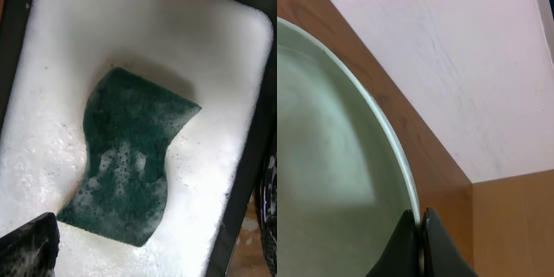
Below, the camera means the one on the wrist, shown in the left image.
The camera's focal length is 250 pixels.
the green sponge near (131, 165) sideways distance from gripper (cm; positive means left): 1.9
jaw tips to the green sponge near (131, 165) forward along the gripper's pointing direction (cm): 7.6
